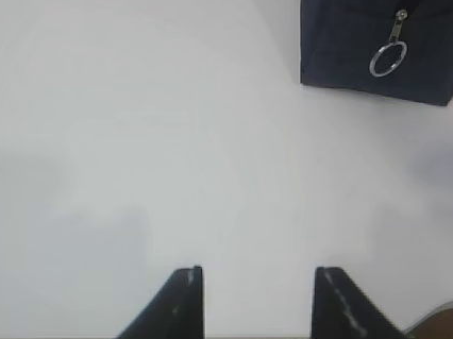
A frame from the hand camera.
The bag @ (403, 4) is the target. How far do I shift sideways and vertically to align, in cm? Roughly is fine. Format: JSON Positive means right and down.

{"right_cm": 7, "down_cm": -6}

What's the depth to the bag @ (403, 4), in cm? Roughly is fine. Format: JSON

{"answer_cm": 26}

